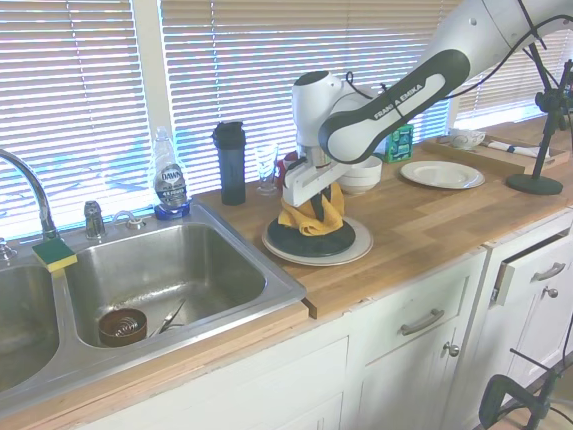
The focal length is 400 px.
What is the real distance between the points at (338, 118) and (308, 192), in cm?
22.3
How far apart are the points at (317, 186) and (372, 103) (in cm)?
26.4
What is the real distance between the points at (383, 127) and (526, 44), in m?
0.22
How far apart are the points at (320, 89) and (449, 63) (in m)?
0.23
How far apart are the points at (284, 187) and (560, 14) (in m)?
0.51
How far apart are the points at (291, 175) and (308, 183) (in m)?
0.05
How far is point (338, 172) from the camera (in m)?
0.90
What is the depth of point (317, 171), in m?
0.86
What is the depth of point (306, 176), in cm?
83.4
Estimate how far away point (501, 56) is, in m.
0.58
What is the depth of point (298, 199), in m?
0.85
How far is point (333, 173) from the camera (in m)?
0.89
